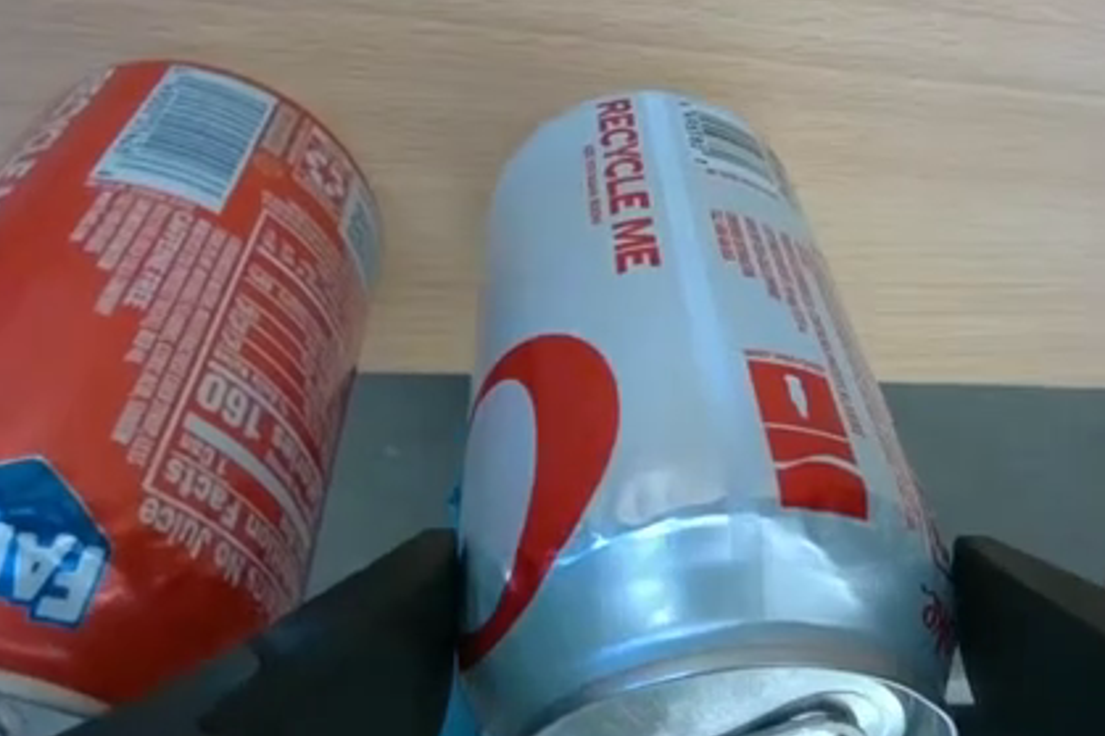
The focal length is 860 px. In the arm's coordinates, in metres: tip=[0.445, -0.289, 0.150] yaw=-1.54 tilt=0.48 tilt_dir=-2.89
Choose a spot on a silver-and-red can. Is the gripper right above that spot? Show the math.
Silver-and-red can: at (708, 650)
Going straight down, the gripper lands at: (709, 568)
Gap right in the picture ≈ -0.005 m
Gap up in the picture ≈ 0.014 m, after correcting for the viewing angle (in raw pixels, the point is below the landing spot)
Picture right, in the arm's axes = (cos(yaw), sin(yaw)) = (cos(-1.54), sin(-1.54)) = (0.031, -1.000)
Picture up, in the arm's axes = (-sin(yaw), cos(yaw)) = (1.000, 0.031)
Move = gap right * picture right + gap up * picture up = -0.005 * (0.031, -1.000) + 0.014 * (1.000, 0.031) = (0.014, 0.005) m
Target = tip + move = (0.445, -0.289) + (0.014, 0.005) = (0.459, -0.284) m
Distance to move = sqrt(0.014^2 + 0.005^2) = 0.015 m
Lined up (within 0.02 m)? 0.015 < 0.02, so yes
